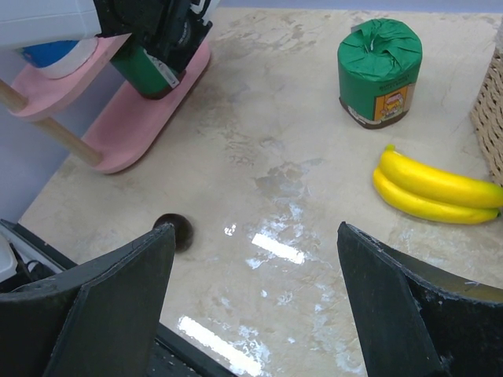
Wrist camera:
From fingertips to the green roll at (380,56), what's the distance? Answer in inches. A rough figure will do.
15 inches

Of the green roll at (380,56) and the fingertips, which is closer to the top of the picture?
the green roll at (380,56)

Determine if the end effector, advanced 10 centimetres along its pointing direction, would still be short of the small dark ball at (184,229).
yep

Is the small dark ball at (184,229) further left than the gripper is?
yep

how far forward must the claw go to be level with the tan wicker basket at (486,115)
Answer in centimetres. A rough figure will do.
26 centimetres

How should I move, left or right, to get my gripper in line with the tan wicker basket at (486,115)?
right

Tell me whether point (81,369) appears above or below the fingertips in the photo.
below

